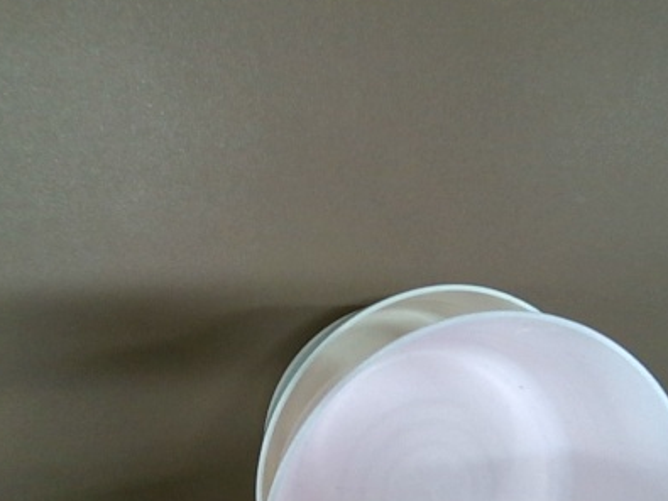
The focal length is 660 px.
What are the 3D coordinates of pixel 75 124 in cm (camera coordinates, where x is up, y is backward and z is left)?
(3.9, -20.4, 8.1)

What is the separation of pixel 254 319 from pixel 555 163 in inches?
5.07

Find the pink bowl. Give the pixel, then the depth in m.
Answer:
(503, 486), 0.201 m

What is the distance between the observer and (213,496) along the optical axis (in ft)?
0.729

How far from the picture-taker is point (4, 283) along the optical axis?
0.199 m

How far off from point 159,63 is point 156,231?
5.3cm

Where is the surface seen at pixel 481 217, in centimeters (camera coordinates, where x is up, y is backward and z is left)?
(1.2, -24.7, -5.4)

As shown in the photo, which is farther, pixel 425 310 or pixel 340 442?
pixel 425 310

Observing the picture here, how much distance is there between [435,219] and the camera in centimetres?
24.2

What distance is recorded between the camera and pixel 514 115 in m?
0.249

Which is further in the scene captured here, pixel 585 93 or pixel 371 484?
pixel 585 93

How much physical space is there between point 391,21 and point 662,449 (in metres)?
0.159

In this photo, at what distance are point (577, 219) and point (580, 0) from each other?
0.081 meters

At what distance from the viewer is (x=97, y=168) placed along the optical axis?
0.206 meters

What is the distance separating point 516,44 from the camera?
248 millimetres

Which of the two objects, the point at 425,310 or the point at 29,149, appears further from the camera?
the point at 425,310

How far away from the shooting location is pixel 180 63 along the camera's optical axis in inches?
8.38

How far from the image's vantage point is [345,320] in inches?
8.14
